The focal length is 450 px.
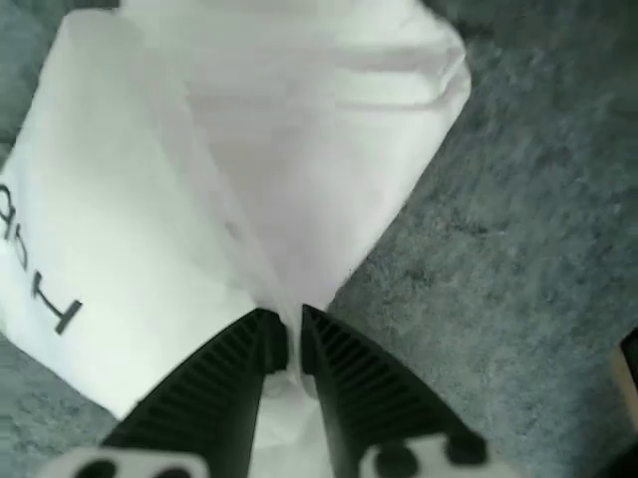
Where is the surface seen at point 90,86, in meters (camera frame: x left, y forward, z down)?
(0.071, 0.147, -0.048)

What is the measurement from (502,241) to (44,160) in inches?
6.46

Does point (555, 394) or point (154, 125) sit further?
point (555, 394)

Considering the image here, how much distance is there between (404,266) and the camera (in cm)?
17.5

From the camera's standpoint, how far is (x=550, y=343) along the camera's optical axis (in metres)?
0.194

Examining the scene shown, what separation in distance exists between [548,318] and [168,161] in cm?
16.1

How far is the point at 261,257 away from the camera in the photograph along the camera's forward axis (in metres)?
0.169

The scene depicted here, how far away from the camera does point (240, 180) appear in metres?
0.165

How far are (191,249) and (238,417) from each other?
7.5cm

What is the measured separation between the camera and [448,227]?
6.55 inches

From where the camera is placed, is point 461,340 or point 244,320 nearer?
point 244,320

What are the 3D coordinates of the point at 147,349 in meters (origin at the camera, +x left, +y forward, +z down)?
(0.061, 0.172, 0.043)

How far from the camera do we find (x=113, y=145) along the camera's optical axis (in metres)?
0.153

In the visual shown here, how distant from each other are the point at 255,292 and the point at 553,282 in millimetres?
115

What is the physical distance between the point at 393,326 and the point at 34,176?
14.6 centimetres

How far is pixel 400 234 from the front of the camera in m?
0.168

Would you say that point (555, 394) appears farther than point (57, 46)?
Yes

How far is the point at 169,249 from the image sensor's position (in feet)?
0.542

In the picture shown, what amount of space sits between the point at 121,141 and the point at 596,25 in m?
0.151

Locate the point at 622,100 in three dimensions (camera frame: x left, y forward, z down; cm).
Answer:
(-9.8, 14.2, -4.2)

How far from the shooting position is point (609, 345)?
0.194m
